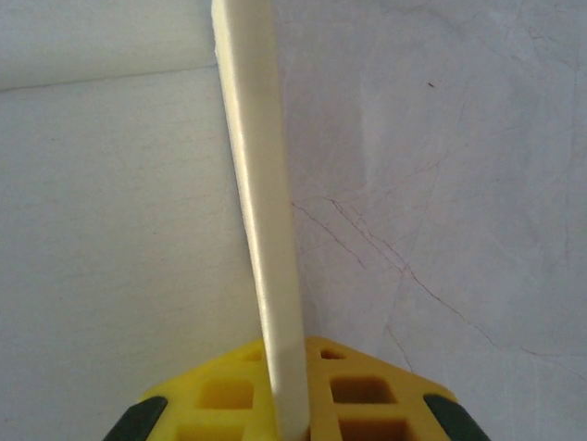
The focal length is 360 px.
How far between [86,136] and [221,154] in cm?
2.9

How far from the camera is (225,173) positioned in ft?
0.282

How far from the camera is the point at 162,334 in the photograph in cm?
8.8

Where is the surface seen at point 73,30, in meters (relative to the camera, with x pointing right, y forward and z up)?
(-0.046, 0.074, 0.040)

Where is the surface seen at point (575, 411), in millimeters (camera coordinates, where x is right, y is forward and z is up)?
(97, 126, -66)

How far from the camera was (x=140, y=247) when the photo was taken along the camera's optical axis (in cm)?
8.4

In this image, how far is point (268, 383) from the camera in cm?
6.8

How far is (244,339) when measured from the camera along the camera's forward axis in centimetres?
9.4

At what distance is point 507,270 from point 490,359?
0.029m

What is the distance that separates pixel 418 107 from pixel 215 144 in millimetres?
53

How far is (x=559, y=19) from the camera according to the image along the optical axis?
101 millimetres

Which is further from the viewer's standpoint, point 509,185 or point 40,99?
point 509,185

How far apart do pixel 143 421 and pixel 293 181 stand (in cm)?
5.8

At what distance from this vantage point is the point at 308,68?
0.087 meters

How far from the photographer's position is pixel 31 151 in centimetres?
7.6

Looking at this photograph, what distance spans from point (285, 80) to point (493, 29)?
0.058 metres

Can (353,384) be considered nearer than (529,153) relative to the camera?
Yes

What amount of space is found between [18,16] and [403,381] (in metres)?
0.104

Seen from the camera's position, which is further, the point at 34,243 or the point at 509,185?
the point at 509,185

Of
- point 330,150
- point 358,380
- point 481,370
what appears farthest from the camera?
point 481,370

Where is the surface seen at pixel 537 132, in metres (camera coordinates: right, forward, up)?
(0.070, 0.105, 0.025)

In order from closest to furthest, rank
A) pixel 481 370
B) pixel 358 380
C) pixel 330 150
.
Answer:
1. pixel 358 380
2. pixel 330 150
3. pixel 481 370

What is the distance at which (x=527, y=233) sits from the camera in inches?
4.30
